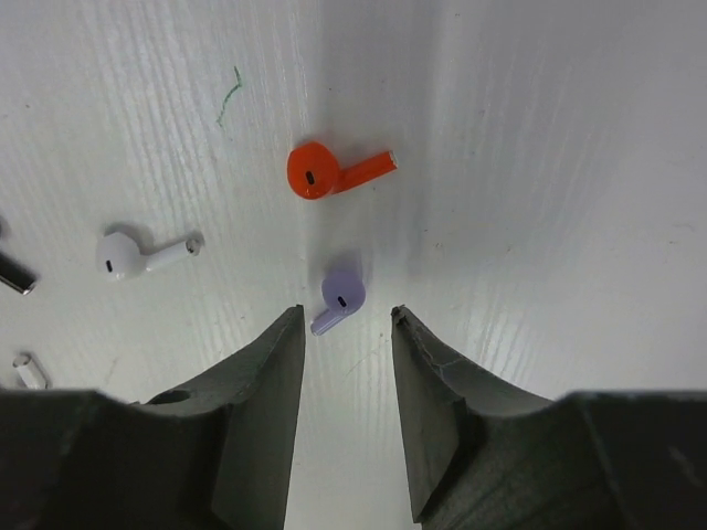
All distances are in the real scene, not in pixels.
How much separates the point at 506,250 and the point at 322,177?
75 mm

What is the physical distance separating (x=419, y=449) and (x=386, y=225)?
0.250 feet

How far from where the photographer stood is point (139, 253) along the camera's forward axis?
0.473 ft

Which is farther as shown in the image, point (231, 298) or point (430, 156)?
point (231, 298)

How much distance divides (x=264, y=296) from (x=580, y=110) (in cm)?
12.2

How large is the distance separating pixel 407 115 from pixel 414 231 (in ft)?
0.133

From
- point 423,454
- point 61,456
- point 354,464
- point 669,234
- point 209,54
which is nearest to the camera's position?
point 61,456

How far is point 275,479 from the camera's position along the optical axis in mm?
92

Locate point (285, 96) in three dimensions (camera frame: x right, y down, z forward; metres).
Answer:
(-0.019, -0.048, 0.120)

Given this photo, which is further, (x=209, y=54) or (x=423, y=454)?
(x=209, y=54)

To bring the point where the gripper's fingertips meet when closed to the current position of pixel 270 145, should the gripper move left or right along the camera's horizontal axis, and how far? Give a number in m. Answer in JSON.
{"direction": "left", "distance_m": 0.023}

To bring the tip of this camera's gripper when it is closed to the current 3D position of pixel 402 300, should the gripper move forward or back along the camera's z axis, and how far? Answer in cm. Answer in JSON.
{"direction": "forward", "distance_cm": 2.0}

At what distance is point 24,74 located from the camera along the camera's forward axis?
11.3 cm

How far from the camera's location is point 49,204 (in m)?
0.136

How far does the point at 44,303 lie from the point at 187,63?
0.109m

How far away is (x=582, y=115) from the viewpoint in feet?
0.420

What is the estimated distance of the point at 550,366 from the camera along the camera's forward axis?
0.199m

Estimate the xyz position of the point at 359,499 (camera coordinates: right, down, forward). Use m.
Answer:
(0.004, 0.149, 0.274)

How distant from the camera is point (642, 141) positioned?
134 mm

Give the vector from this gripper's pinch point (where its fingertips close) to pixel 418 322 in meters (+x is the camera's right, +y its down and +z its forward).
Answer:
(0.021, 0.000, -0.024)

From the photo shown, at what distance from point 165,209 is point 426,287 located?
0.097 meters

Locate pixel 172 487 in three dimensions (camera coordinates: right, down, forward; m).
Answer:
(-0.020, 0.025, 0.048)

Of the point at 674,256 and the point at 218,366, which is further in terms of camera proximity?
the point at 674,256

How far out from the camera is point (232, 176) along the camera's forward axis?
0.134 m

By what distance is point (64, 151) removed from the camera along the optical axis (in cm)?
12.6

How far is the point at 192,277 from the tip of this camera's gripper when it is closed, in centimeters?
5.9

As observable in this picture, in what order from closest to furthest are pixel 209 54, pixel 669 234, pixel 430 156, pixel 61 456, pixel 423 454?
pixel 61 456, pixel 423 454, pixel 209 54, pixel 430 156, pixel 669 234
